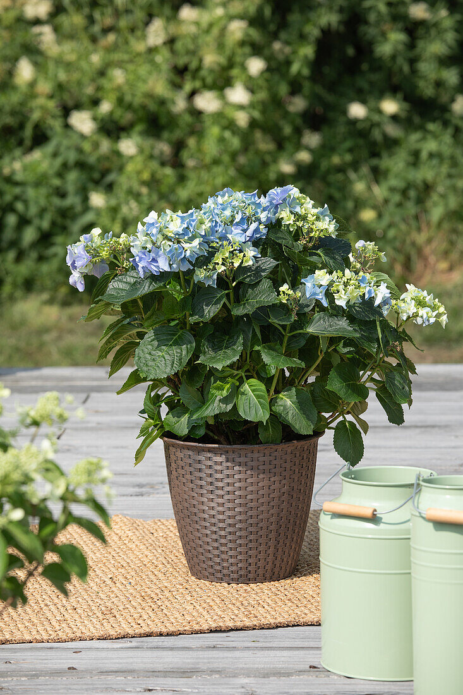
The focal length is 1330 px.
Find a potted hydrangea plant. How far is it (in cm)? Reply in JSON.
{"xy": [251, 361], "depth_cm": 251.9}
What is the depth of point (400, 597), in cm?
212.4
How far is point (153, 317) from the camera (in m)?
2.507
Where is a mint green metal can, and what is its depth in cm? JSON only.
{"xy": [369, 574], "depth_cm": 212.7}
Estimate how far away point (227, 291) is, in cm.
242.7
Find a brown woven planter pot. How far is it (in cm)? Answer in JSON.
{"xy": [241, 507], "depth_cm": 250.1}
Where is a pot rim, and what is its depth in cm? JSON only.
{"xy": [239, 445], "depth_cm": 247.7}
